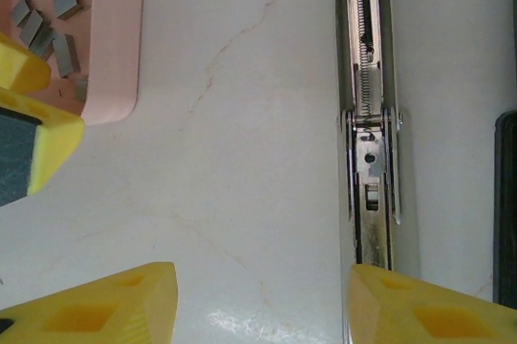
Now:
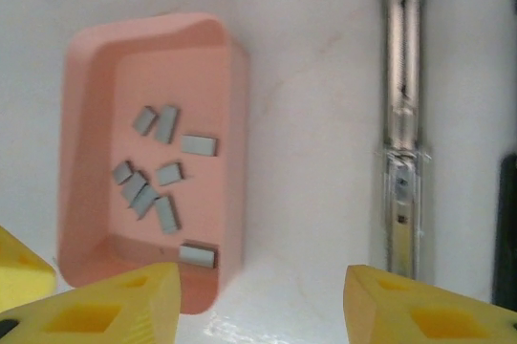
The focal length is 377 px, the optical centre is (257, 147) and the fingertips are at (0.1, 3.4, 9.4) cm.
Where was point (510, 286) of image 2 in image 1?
[516, 280]
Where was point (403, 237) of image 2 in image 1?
[375, 226]
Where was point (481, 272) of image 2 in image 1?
[477, 263]
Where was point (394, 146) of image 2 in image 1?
[357, 113]
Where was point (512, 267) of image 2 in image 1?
out of view
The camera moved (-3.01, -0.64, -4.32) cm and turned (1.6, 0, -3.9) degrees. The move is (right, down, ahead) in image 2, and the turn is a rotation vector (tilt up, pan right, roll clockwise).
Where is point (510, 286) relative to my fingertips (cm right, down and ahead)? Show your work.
Match in image 1: (516, 280)
Lens distortion: small
Without the rotation = (516, 280) rotated by (-1.6, 0, 3.9) degrees = (509, 310)
Disparity in y = 310 - 286 = 24 px
Pixels from centre = 310 - 147 = 163 px
Depth = (focal length * move down - pixels from centre * move ahead) / disparity = (377 * (-0.64) - 163 * (-4.32)) / 24 = (-241.28 - (-704.16)) / 24 = 462.88 / 24 = 19.3 cm
Right of the camera ~ 13.2 cm
Down from the camera ~ 7.2 cm
Offset = (right, down, depth) - fingertips = (13.2, 7.2, 19.3) - (0.1, 3.4, 9.4) = (13.1, 3.8, 9.9) cm
Between the fingers? no
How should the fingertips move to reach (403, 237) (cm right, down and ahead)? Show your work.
Match in image 1: (375, 226)
Lens distortion: small
Without the rotation = (375, 226) rotated by (-1.6, 0, 3.9) degrees = (370, 245)
Disparity in x = 370 - 403 = -33 px
Pixels from centre = 370 - 257 = 113 px
Depth = (focal length * move right - pixels from centre * move ahead) / disparity = (377 * (-3.01) - 113 * (-4.32)) / (-33) = (-1134.77 - (-488.16)) / (-33) = -646.61 / (-33) = 19.6 cm
Right of the camera = (x - centre x) * depth / focal length = (403 - 257) * 19.6 / 377 = 7.6 cm
Down from the camera = (y - centre y) * depth / focal length = (237 - 147) * 19.6 / 377 = 4.7 cm
Offset = (right, down, depth) - fingertips = (7.6, 4.7, 19.6) - (0.1, 3.4, 9.4) = (7.5, 1.3, 10.2) cm
Between the fingers? no
